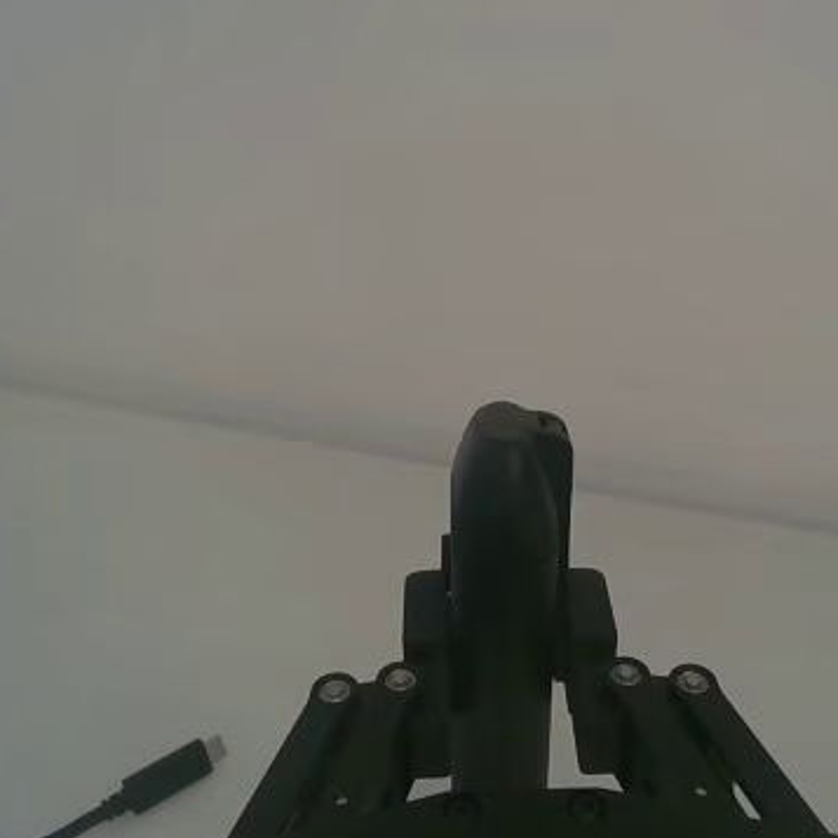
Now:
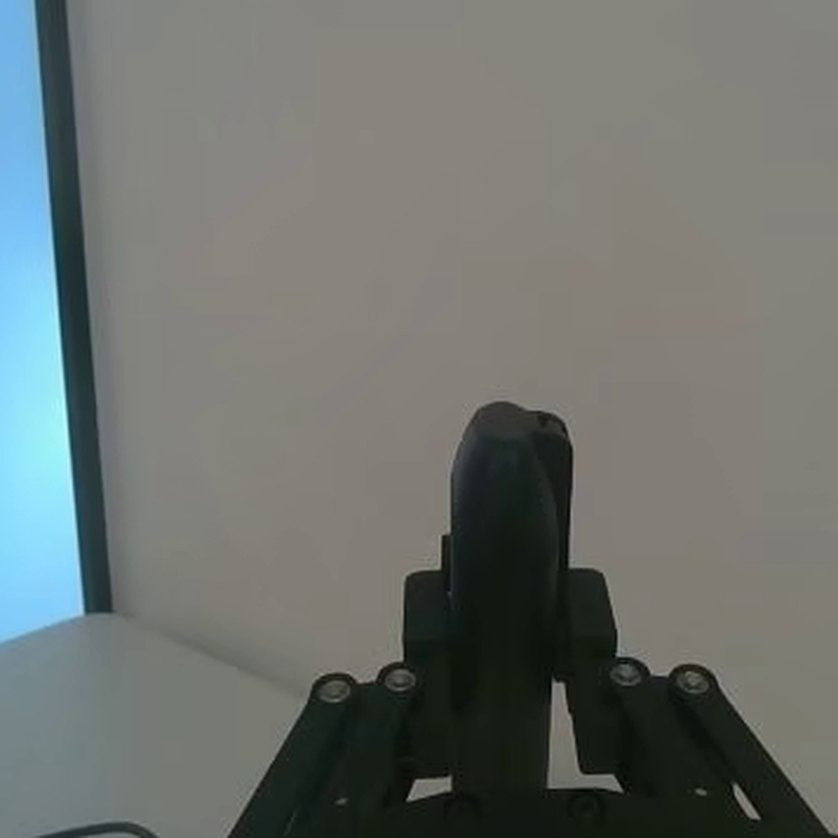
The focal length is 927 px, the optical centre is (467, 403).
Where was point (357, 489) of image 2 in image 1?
[27, 163]
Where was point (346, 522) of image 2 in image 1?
[20, 200]
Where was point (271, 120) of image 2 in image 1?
out of view
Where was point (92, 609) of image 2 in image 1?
out of view
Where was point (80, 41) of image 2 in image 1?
out of view
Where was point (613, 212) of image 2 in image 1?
out of view
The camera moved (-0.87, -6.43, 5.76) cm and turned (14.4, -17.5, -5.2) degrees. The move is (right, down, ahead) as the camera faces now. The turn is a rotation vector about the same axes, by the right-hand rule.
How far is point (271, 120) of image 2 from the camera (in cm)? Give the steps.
Match in image 1: out of view, so can't triangulate
Estimated depth ≈ 57.6 cm
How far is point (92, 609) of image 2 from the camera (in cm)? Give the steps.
Match in image 1: out of view, so can't triangulate
Estimated depth ≈ 74.9 cm
